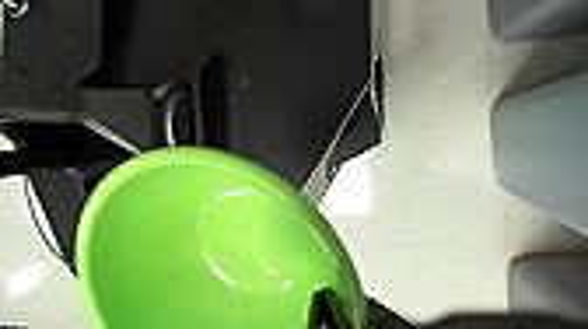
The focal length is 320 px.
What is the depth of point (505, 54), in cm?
63.5
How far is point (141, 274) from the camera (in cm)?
15.7
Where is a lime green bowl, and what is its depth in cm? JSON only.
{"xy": [208, 250], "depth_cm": 16.9}
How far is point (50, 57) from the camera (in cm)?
53.7
